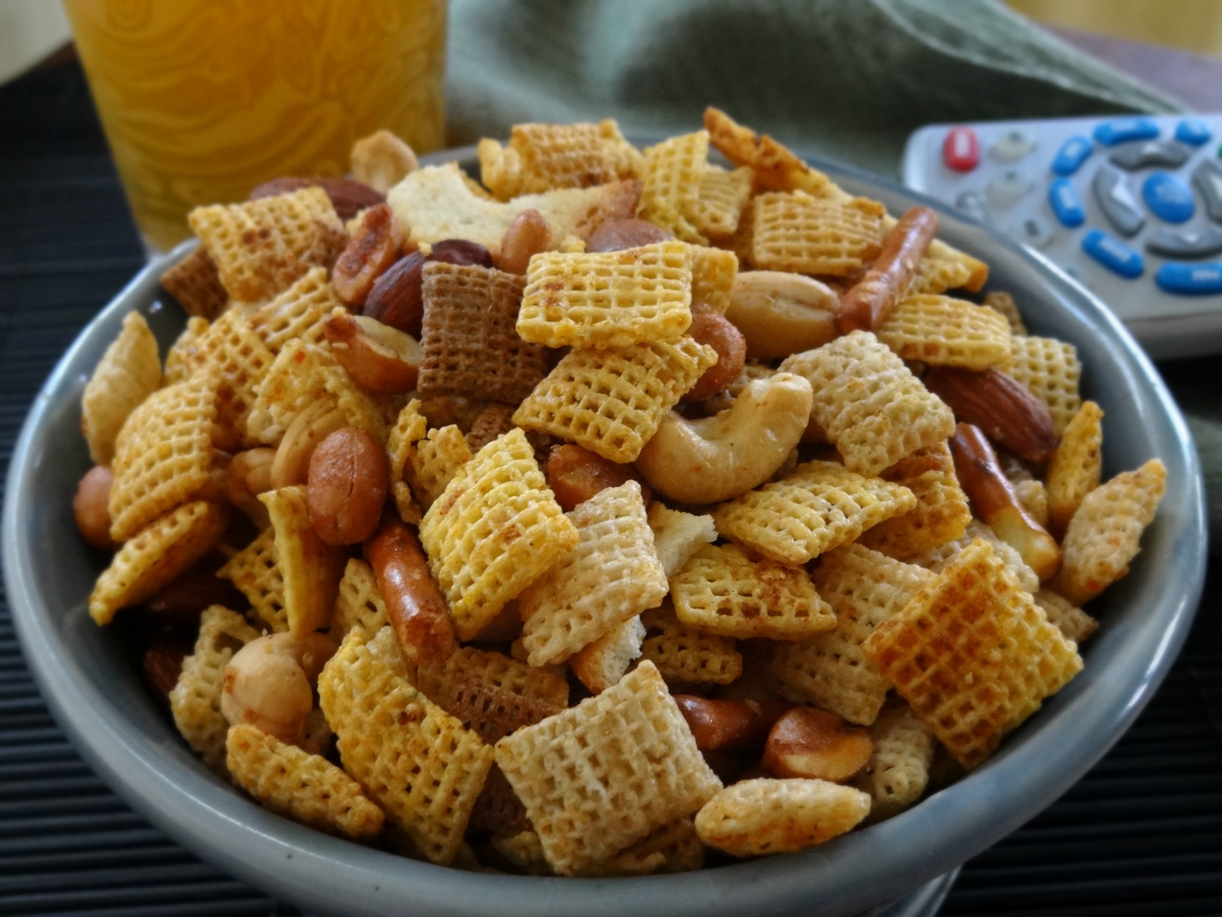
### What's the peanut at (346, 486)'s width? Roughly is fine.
1 centimetre.

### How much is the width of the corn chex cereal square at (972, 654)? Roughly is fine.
2 centimetres.

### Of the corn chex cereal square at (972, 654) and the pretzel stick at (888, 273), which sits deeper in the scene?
The pretzel stick.

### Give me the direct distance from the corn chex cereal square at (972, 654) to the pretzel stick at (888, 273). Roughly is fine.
6 centimetres.

